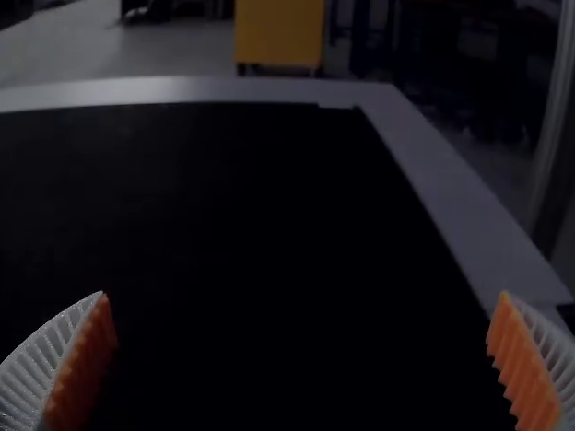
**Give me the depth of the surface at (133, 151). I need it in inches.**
Approximately 26.4 inches.

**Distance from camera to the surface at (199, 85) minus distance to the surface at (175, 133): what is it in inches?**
Approximately 11.0 inches.

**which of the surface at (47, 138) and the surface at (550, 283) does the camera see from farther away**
The surface at (47, 138).

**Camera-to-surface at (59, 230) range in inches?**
Approximately 19.1 inches.

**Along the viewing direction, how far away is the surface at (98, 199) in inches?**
Approximately 21.6 inches.

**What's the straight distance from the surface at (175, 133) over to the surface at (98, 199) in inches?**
Approximately 8.8 inches.

